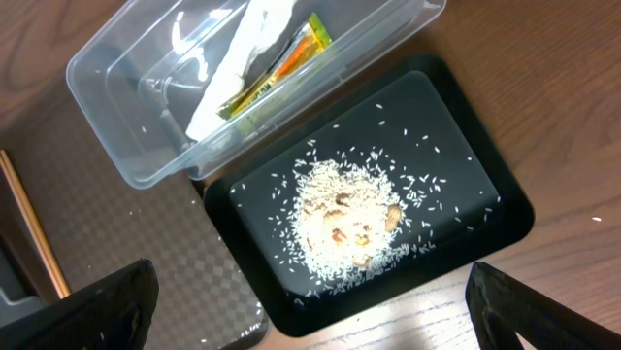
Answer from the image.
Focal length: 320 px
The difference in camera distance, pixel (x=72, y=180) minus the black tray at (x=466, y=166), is 11.5 cm.
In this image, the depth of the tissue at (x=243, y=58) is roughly 31.6 cm.
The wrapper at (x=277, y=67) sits 30.8 cm from the camera.
